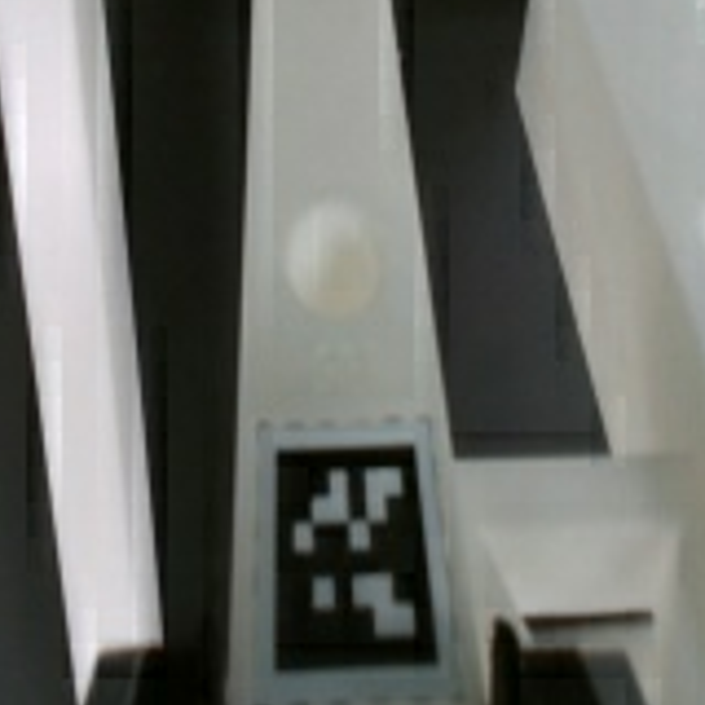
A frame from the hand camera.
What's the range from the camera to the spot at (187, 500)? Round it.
9in.
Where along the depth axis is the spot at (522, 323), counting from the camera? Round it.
9in.
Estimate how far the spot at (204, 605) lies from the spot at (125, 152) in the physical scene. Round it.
4in.
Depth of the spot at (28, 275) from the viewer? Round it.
7in.
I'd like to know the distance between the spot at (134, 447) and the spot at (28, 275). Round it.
2in.
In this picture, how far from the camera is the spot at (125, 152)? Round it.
8in.
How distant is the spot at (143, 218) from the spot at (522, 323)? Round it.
5in.
